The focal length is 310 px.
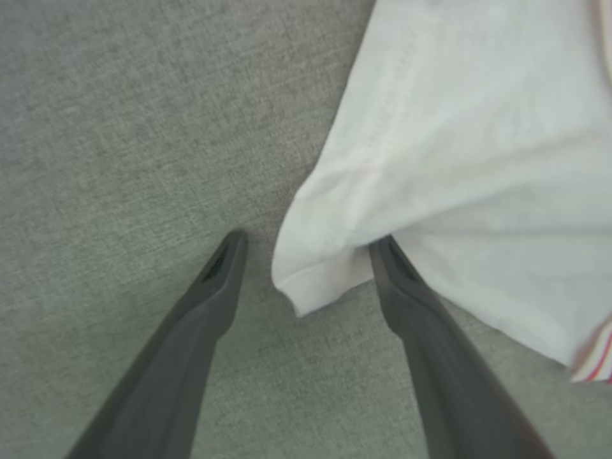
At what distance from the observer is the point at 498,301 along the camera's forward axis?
11.1 cm

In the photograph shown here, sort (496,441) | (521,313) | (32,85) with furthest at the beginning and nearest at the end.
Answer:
(521,313) > (32,85) > (496,441)

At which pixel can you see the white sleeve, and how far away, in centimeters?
[461,160], 9.4 centimeters

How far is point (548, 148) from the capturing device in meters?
0.094

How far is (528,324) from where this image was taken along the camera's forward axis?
0.365 feet

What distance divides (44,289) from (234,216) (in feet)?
0.226

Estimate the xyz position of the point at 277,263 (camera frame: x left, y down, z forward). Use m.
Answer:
(0.009, 0.011, 0.097)

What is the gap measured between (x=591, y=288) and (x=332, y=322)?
0.093 meters

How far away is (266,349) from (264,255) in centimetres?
3.3

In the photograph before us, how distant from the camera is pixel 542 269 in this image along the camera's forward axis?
0.107 m

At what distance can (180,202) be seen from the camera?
0.091 meters

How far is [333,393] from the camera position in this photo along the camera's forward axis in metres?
0.112

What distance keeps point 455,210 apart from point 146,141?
3.74 inches

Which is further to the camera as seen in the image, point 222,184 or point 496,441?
point 222,184

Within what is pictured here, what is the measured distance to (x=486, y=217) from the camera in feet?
0.325

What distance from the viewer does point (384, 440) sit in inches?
4.74

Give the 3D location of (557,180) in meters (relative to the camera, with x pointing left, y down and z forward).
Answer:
(-0.077, -0.015, 0.095)

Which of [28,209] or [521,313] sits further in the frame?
[521,313]
